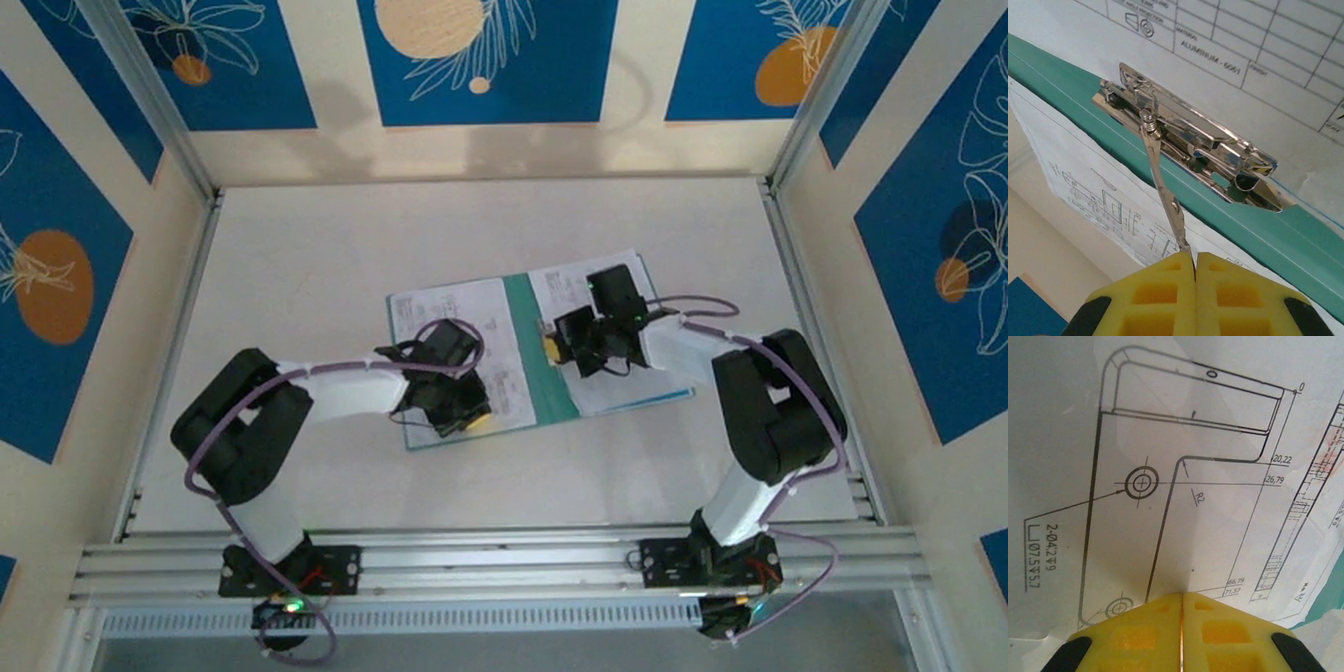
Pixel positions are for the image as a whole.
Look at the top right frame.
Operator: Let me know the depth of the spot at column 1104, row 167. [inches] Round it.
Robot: 8 in
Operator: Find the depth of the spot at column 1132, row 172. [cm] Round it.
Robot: 18 cm
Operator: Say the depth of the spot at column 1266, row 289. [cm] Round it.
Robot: 7 cm
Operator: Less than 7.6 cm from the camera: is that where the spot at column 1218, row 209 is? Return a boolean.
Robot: false
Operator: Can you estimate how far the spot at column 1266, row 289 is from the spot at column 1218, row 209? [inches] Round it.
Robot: 3 in
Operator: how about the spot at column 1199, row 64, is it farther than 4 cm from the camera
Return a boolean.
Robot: true
